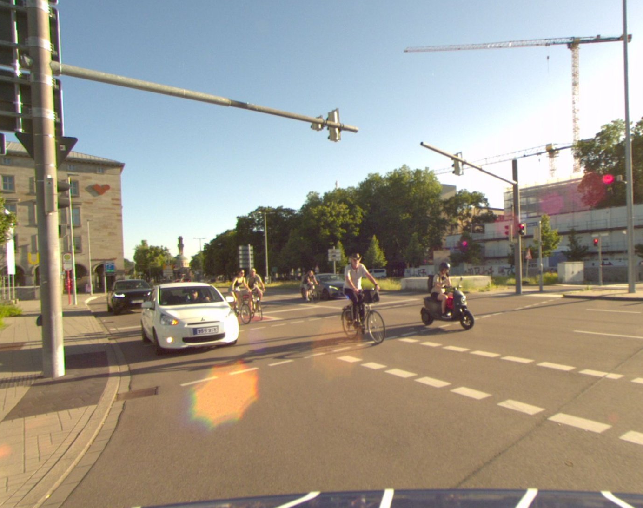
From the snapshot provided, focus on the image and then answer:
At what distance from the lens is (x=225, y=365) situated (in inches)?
327

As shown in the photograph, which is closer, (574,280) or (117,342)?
(117,342)

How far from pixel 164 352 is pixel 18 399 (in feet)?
7.80

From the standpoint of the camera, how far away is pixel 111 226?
237 ft

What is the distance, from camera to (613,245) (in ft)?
154

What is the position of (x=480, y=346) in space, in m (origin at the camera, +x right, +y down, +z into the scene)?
(3.25, 1.88, 8.08)

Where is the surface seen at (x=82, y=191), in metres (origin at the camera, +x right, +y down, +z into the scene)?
(-34.59, -9.00, 70.88)

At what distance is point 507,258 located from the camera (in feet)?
200

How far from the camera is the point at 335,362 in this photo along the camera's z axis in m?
7.76

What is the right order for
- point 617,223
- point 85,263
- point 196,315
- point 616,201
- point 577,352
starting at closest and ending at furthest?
point 577,352, point 196,315, point 617,223, point 616,201, point 85,263

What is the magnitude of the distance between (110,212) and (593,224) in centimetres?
7027

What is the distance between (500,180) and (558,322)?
9006 millimetres

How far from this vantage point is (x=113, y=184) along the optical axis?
7274 centimetres

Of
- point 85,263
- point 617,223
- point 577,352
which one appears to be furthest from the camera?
point 85,263

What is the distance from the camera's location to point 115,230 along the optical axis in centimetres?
7240

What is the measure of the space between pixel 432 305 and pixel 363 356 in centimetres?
335

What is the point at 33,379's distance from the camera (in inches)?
329

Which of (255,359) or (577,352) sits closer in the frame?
(577,352)

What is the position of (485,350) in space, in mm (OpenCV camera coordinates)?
(3188, 1862, 7651)

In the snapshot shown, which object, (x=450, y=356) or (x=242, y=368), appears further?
(x=242, y=368)

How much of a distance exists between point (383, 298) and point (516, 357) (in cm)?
1482

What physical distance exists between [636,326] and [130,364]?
11.4 meters

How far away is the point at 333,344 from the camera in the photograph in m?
9.65
